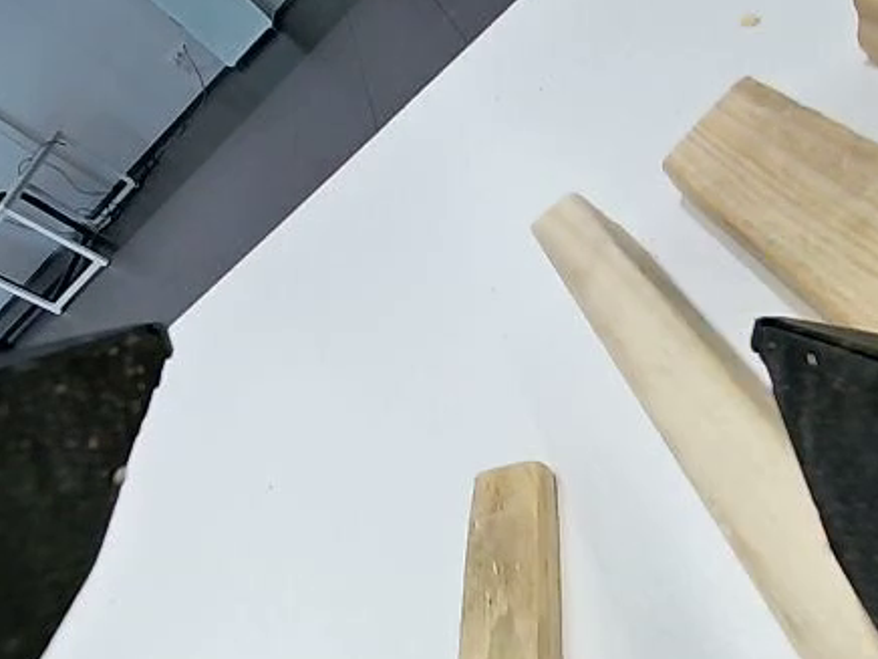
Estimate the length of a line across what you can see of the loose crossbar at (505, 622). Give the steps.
Actual size ≈ 2.6 cm
Endpoints: (460, 622), (560, 622)
Size in pixels = 560 - 460 = 100 px
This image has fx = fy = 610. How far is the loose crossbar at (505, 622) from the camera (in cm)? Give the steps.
Distance = focal length · actual size / size in pixels = 610 · 2.6 / 100 = 15.9 cm
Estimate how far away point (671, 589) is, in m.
0.140
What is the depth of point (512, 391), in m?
0.206
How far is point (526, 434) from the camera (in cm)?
19.1
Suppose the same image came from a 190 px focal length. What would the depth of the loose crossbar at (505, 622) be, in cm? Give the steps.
Distance = focal length · actual size / size in pixels = 190 · 2.6 / 100 = 4.9 cm
